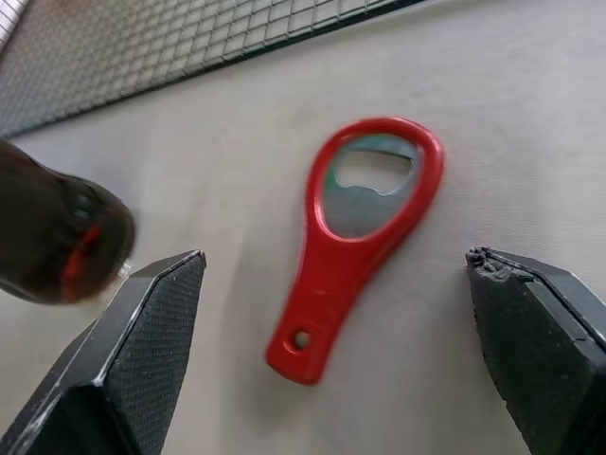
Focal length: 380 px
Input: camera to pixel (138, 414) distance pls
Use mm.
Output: About 65 millimeters from the camera.
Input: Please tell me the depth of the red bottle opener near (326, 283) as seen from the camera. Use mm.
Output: About 105 millimeters.
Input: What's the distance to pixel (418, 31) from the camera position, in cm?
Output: That's 12.9 centimeters.
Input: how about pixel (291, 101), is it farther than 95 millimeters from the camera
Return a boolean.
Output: True
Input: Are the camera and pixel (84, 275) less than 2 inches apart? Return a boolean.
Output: False
